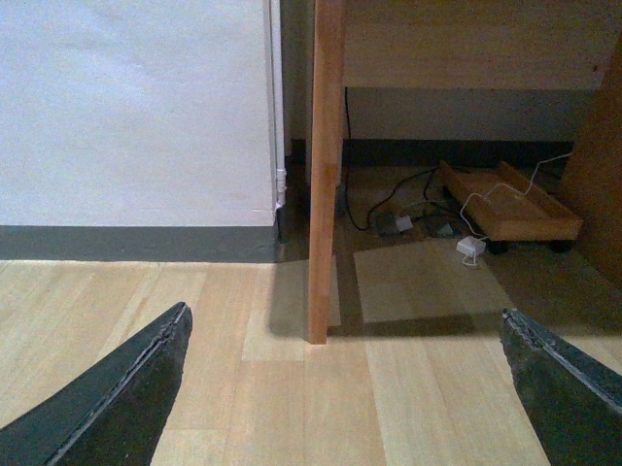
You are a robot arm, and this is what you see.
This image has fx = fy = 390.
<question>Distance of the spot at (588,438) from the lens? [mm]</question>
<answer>About 74 millimetres from the camera.</answer>
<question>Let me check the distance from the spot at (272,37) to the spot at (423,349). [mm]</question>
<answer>Roughly 689 millimetres in a straight line.</answer>
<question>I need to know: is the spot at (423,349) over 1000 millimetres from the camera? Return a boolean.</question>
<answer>false</answer>
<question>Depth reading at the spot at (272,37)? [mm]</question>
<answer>About 765 millimetres from the camera.</answer>
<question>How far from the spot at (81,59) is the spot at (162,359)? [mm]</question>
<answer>It's about 882 millimetres.</answer>
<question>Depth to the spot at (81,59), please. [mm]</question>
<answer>That's 759 millimetres.</answer>
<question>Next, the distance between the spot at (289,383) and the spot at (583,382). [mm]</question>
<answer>Looks like 676 millimetres.</answer>
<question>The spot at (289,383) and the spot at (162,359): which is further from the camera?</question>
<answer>Farther: the spot at (289,383)</answer>
